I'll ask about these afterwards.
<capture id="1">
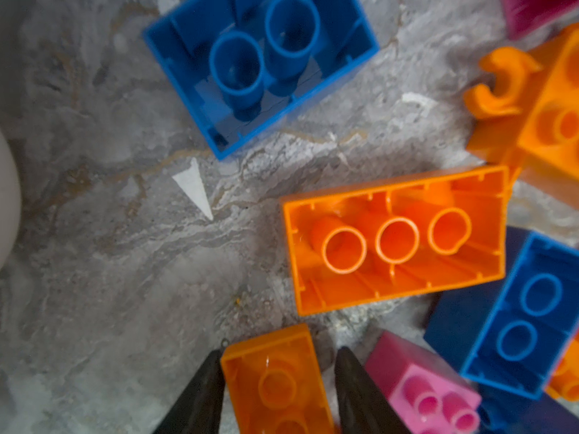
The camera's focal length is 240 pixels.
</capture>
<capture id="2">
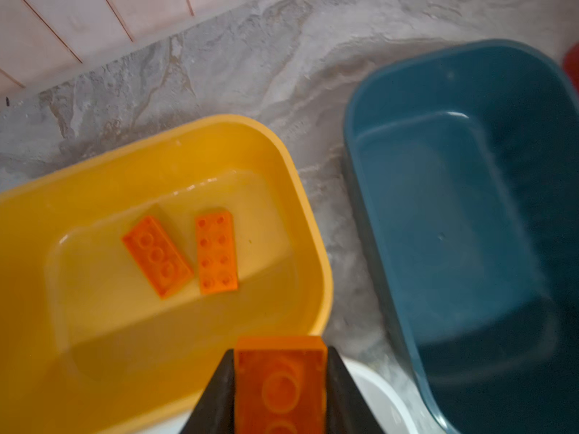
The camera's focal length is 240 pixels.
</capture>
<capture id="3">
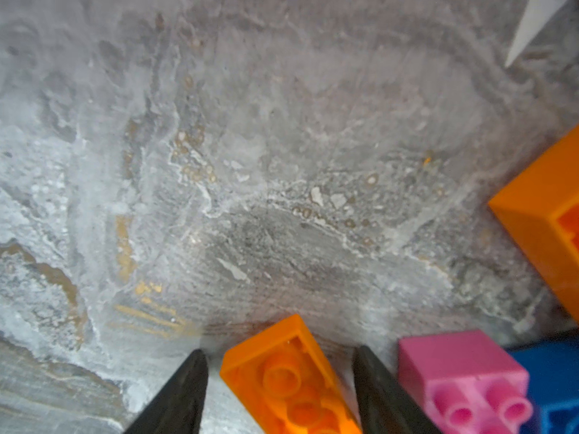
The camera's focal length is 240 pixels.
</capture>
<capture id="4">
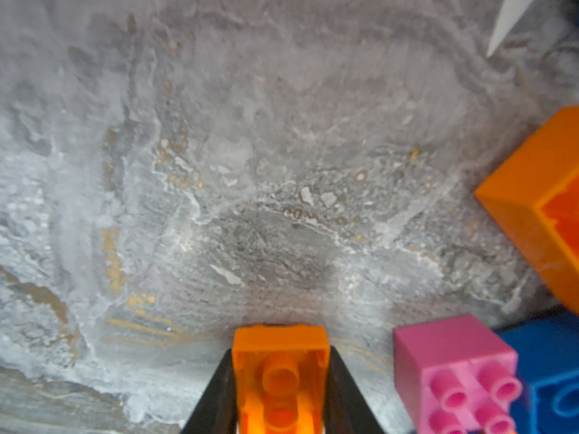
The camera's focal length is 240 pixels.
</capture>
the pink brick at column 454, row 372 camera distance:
3.2 inches
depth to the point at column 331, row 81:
2.8 inches
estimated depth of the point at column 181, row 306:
3.4 inches
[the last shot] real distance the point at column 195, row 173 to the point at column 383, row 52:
2.5 inches
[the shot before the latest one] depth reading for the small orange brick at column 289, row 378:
3.4 inches
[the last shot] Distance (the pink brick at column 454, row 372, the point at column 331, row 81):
3.7 inches
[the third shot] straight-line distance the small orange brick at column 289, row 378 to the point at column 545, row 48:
4.8 inches
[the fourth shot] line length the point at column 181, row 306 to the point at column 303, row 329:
1.8 inches
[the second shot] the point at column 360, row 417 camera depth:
2.4 inches
